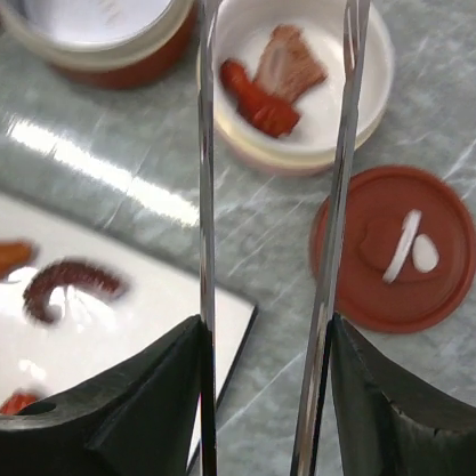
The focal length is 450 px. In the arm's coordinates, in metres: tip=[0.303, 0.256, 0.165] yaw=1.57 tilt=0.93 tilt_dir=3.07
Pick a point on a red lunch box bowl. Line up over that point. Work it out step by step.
Red lunch box bowl: at (370, 103)
Going straight down, the gripper lands at: (254, 311)
Error right in the picture: about 0.069 m
Error up in the picture: about 0.126 m
Picture right, in the arm's axes = (cos(yaw), sin(yaw)) = (cos(1.57), sin(1.57)) = (0.001, 1.000)
Picture up, in the arm's axes = (-sin(yaw), cos(yaw)) = (-1.000, 0.001)
Move = error right * picture right + error up * picture up = 0.069 * (0.001, 1.000) + 0.126 * (-1.000, 0.001) = (-0.126, 0.069) m
Goal = tip + move = (0.303, 0.256) + (-0.126, 0.069) = (0.177, 0.325) m
Length of the move = sqrt((-0.126)^2 + 0.069^2) = 0.144 m
Lined up already (within 0.02 m)? 0.144 >= 0.02, so no
